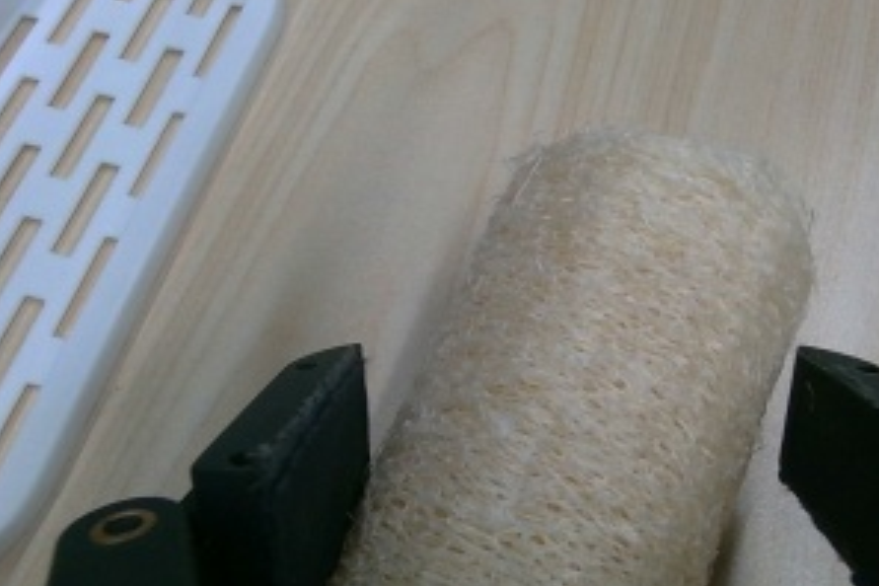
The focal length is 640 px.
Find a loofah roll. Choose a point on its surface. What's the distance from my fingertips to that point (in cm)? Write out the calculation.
Where the fingertips would meet: at (575, 389), depth ≈ 11.4 cm
Loofah roll: at (590, 436), depth ≈ 7.1 cm
Ahead = object depth - fingertip depth = 7.1 - 11.4 = -4.3 cm
Right of the fingertips ≈ -0.2 cm
Down from the fingertips ≈ 0.3 cm
Straight-line distance = sqrt(ahead^2 + right^2 + down^2) = sqrt((-4.3)^2 + (-0.2)^2 + 0.3^2) = 4.3 cm
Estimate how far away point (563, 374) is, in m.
0.073
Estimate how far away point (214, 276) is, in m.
0.129
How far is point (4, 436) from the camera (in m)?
0.116
